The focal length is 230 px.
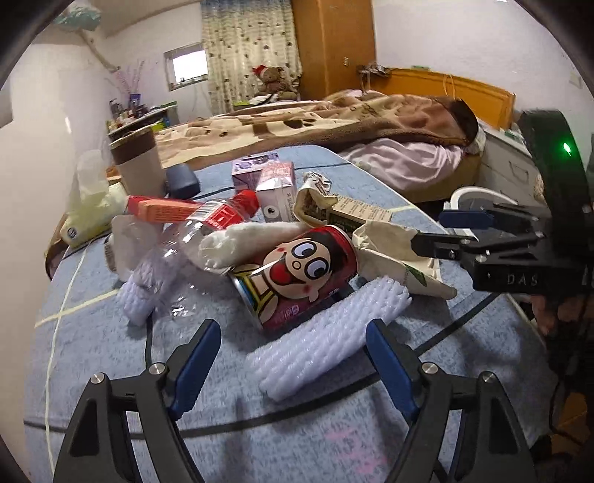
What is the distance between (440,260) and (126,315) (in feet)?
0.96

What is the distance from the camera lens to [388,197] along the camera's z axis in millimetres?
273

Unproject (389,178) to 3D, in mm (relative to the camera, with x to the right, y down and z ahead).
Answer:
(270, -236, 584)

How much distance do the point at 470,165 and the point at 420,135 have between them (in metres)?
0.30

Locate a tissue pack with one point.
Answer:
(88, 207)

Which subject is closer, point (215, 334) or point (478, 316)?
point (215, 334)

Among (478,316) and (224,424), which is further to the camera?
(478,316)

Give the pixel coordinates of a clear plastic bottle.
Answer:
(178, 245)

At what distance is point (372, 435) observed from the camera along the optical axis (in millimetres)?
98

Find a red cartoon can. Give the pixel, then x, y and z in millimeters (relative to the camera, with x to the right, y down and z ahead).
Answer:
(297, 275), at (1, 9, 138)

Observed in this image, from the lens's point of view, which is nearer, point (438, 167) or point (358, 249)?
point (358, 249)

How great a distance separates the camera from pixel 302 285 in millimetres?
139

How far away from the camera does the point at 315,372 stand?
108mm

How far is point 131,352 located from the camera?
144 millimetres

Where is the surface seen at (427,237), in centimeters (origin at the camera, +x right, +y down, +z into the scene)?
(9.6, -1.7, 14.4)

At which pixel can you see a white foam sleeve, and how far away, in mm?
(327, 334), 120 mm

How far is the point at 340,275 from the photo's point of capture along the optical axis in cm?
15.2

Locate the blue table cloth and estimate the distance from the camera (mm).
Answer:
[111,352], 140 mm

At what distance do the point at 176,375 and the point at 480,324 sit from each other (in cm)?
20.7

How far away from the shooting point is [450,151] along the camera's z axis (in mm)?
624

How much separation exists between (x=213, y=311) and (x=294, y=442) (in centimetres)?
11.5

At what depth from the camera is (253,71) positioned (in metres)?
1.83
